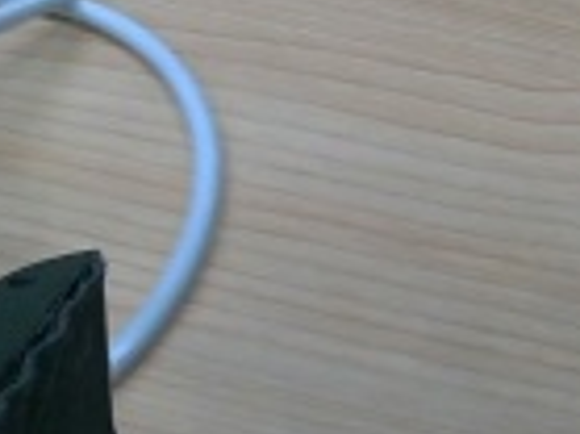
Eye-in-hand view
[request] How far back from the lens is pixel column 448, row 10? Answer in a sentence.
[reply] Pixel column 448, row 10 sits about 21.4 cm away.
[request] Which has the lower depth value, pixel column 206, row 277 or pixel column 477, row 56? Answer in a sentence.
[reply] It's pixel column 206, row 277.
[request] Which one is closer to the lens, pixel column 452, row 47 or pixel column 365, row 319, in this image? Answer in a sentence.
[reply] Pixel column 365, row 319 is in front.
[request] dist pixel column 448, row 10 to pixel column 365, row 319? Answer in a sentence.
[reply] I get 8.9 cm.
